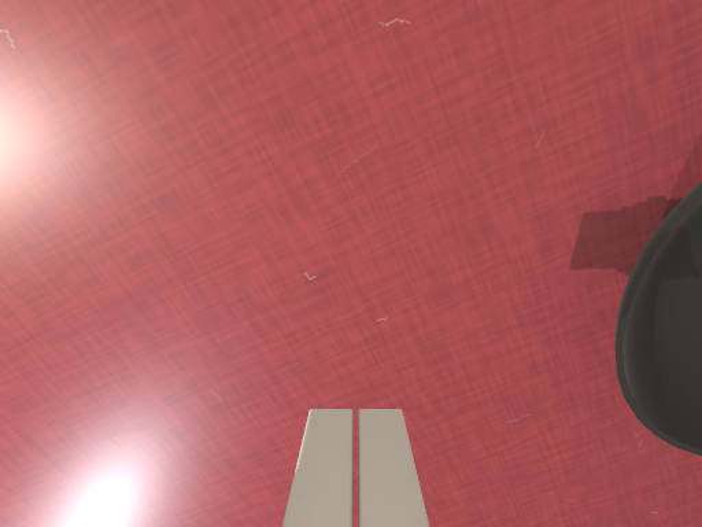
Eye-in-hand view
Prompt: How far is it from the fingertips to the surface at <169, 520>, in centimetres?
Response: About 20.3 cm.

Prompt: Do I correct left or right to get aligned with the surface at <252, 297>?
Response: Left.

Prompt: After going 4 cm forward, am I still short of the surface at <252, 297>? Answer yes or no.
Response: Yes.

Prompt: How far must I translate sideways so my jaws align with the surface at <487, 459>, in centimetres?
Response: 6.9 cm right.

Prompt: How much approach distance remains between the fingertips and the surface at <487, 459>, in centimetres?
Response: About 9.9 cm.

